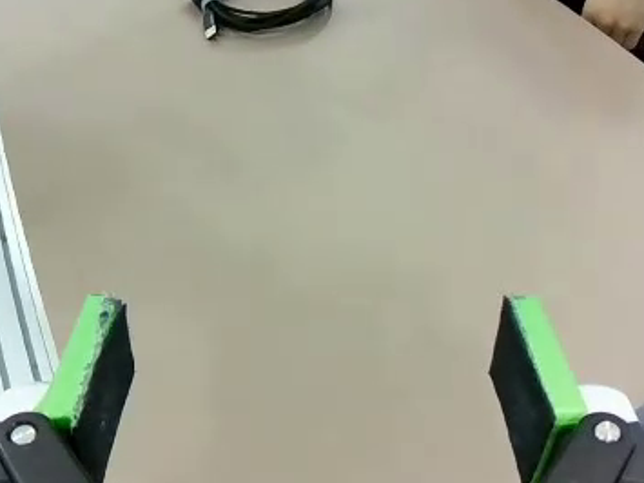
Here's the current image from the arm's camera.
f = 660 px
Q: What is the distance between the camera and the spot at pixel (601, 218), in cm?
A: 47.4
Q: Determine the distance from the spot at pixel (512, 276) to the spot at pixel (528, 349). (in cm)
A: 33.6
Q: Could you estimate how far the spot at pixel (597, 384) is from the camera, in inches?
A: 15.3
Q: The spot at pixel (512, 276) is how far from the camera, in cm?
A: 44.2
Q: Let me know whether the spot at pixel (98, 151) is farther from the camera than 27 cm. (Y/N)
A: Y
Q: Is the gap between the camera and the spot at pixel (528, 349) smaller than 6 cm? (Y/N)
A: N
